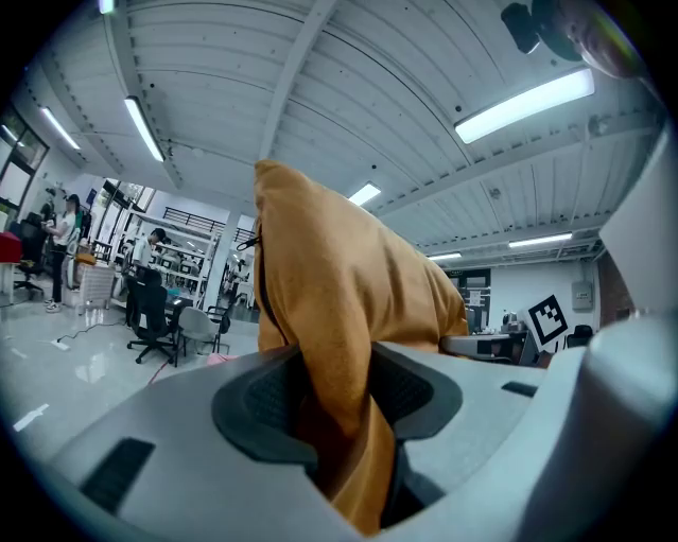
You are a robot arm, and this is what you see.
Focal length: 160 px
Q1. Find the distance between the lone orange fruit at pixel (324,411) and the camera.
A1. Not in the image.

Q2. Where in the image do you see the orange pillow, and how far from the camera (in centimetres)?
A2. (339,318), 8 centimetres

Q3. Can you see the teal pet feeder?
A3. No.

Q4. depth of the surface at (468,190)
A4. 175 centimetres.

Q5. What's the distance from my viewpoint to the surface at (295,320)?
A5. 8 centimetres.

